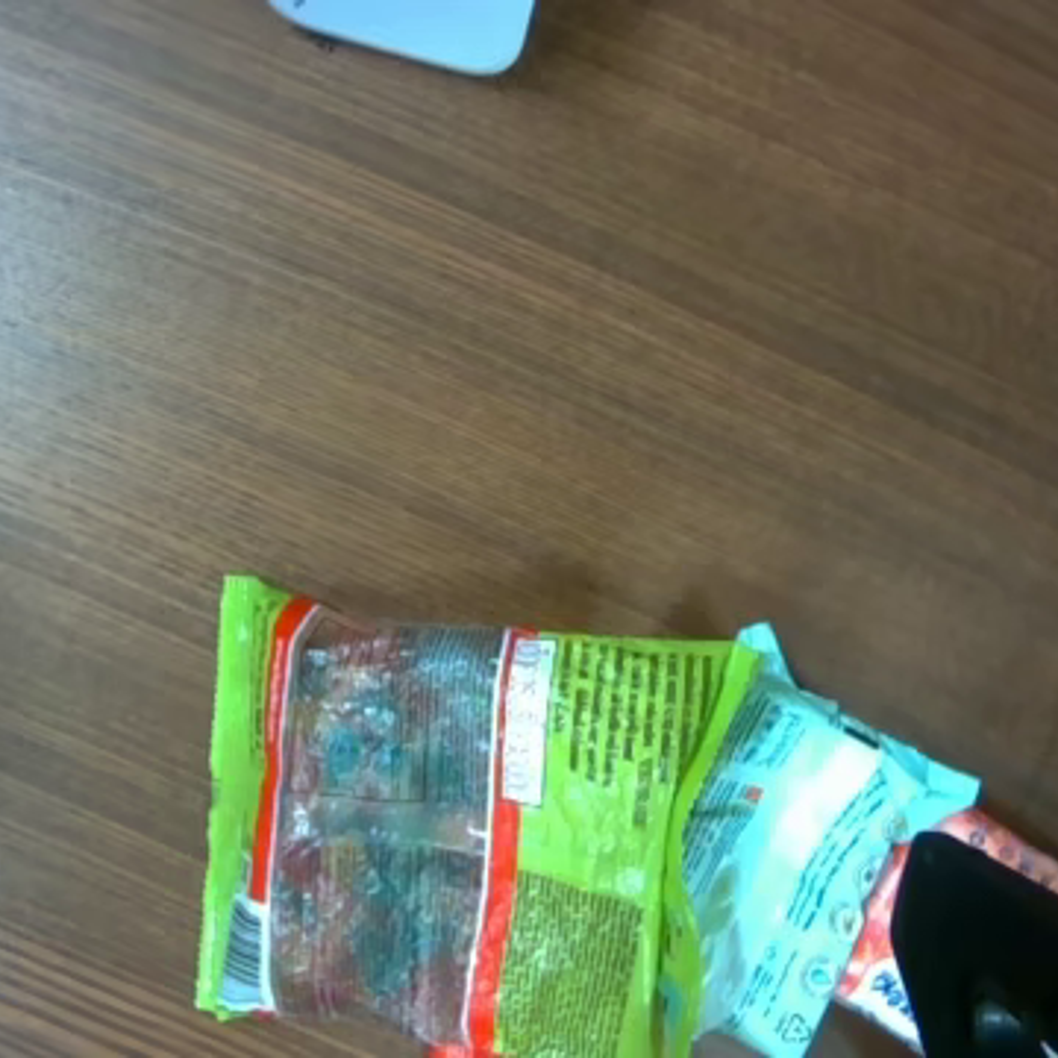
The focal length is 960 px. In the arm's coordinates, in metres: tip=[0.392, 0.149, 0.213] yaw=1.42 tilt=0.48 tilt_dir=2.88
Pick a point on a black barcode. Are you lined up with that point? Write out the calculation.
Black barcode: at (242, 994)
Spot straight below the gripper: (402, 677)
Error right in the image ≈ -0.046 m
Error up in the image ≈ -0.094 m
Image right, in the arm's axes = (cos(yaw), sin(yaw)) = (cos(1.42), sin(1.42)) = (0.150, 0.989)
Image up, in the arm's axes = (-sin(yaw), cos(yaw)) = (-0.989, 0.150)
Move = error right × image right + error up × image up = -0.046 × (0.150, 0.989) + (-0.094) × (-0.989, 0.150) = (0.086, -0.060) m
Goal = tip + move = (0.392, 0.149) + (0.086, -0.060) = (0.478, 0.089) m
Distance to move = √(0.086² + (-0.060)²) = 0.105 m
Lined up (within 0.02 m)? 0.105 ≥ 0.02, so no
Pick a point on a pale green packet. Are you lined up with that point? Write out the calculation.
Pale green packet: at (477, 938)
Spot straight below the gripper: (402, 677)
Error right in the image ≈ 0.021 m
Error up in the image ≈ -0.072 m
Image right, in the arm's axes = (cos(yaw), sin(yaw)) = (cos(1.42), sin(1.42)) = (0.150, 0.989)
Image up, in the arm's axes = (-sin(yaw), cos(yaw)) = (-0.989, 0.150)
Move = error right × image right + error up × image up = 0.021 × (0.150, 0.989) + (-0.072) × (-0.989, 0.150) = (0.074, 0.010) m
Goal = tip + move = (0.392, 0.149) + (0.074, 0.010) = (0.466, 0.159) m
Distance to move = √(0.074² + 0.010²) = 0.075 m
Lined up (within 0.02 m)? 0.075 ≥ 0.02, so no
